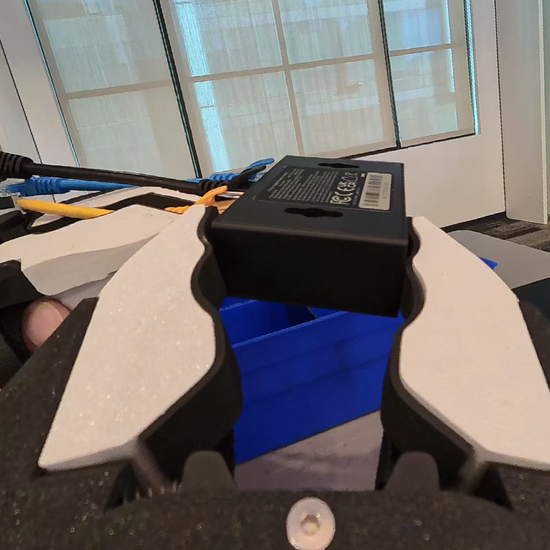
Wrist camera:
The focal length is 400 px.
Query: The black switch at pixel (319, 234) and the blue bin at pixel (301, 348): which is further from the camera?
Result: the blue bin
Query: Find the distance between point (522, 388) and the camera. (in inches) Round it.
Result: 3 inches
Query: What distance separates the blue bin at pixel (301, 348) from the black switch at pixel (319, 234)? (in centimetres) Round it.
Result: 19 centimetres
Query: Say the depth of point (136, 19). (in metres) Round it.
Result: 2.50 metres
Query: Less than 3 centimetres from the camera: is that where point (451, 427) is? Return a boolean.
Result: false
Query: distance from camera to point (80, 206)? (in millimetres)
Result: 172 millimetres
